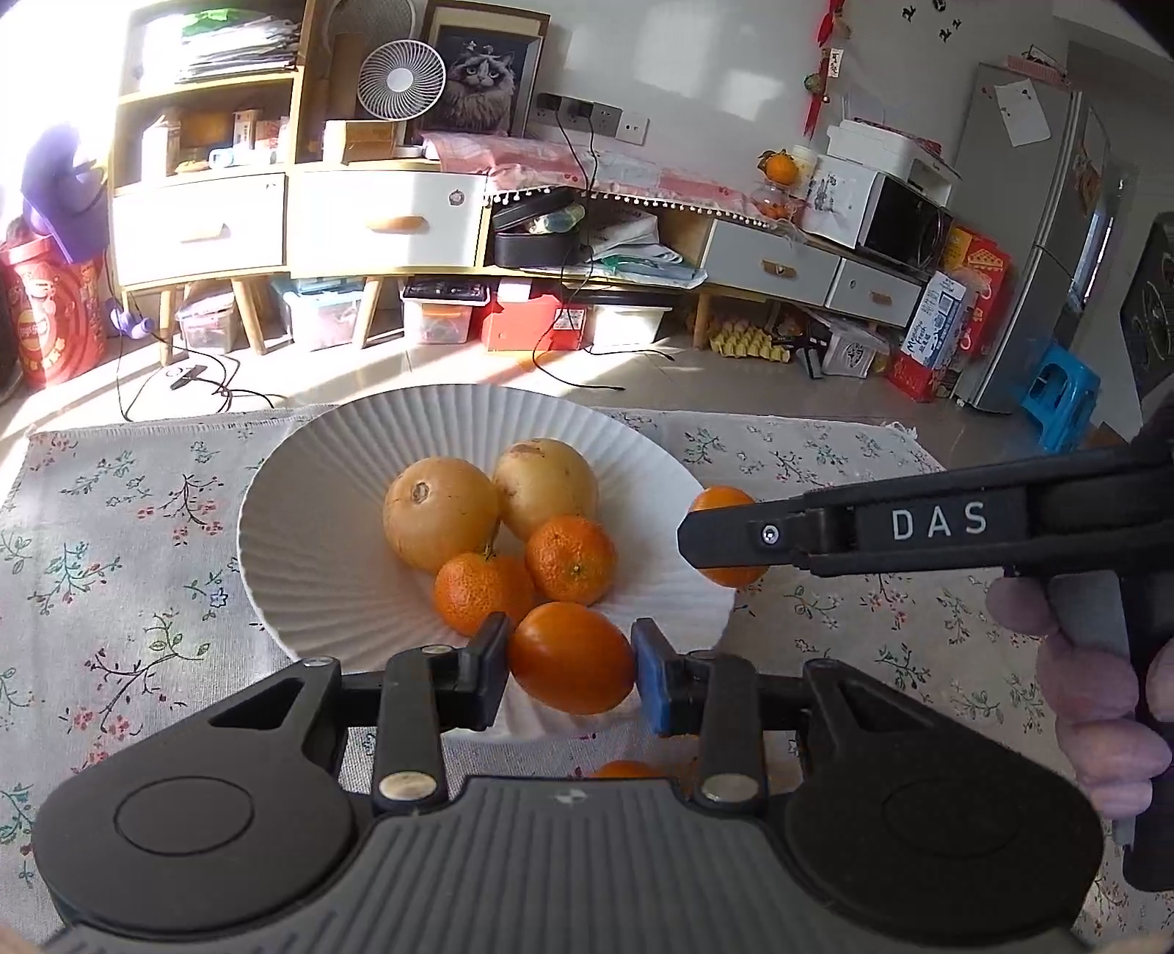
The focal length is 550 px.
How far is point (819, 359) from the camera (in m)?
1.465
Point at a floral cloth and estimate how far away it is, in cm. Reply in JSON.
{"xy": [128, 624], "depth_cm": 16.5}
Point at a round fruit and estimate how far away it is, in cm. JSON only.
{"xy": [572, 660], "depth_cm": 13.1}
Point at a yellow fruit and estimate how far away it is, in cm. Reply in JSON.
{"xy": [544, 478], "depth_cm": 22.5}
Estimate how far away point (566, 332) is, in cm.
116.8
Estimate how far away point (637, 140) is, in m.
1.158
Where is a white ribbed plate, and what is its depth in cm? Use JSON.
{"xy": [328, 584], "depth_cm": 18.7}
